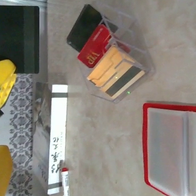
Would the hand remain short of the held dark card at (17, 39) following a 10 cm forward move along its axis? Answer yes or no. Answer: Yes
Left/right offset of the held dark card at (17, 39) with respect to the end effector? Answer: 11.4 cm left, more or less.
